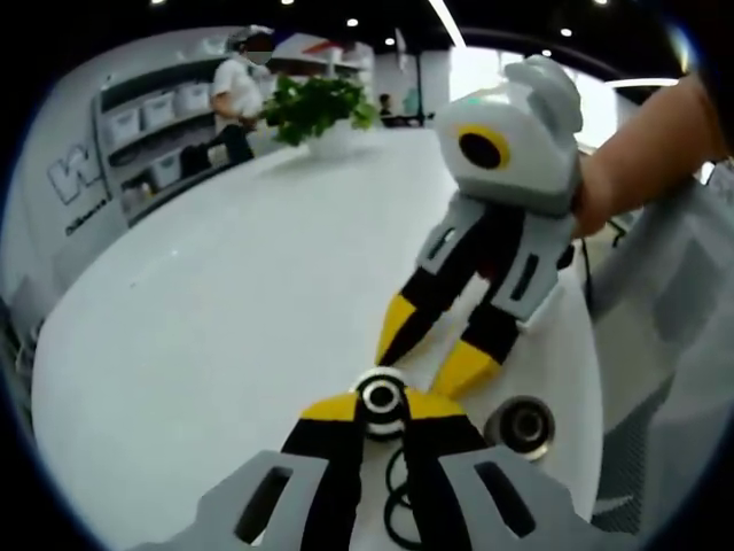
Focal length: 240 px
- Relative to the camera, is the metal wheel at (380, 398) nearer than the potted plant at (314, 108)?
= Yep.
- From the camera, how far is the point at (381, 238), in centimeters? Number only.
= 29
- Answer this for the image: the point at (498, 169) closer to the camera than the point at (317, 372)?
= Yep.
- Find the distance between the potted plant at (314, 108) and the metal wheel at (380, 398). Measure in centimeters. Number only.
= 71
- Order the point at (231, 420) and the point at (555, 276) by distance to the camera: which is closest?
= point at (555, 276)
- So how far away from us is the point at (345, 339) in this picture, in centimeters? Number only.
= 18
- At what distance from the camera does the point at (564, 293) appear, in centimeters? Number only.
= 19
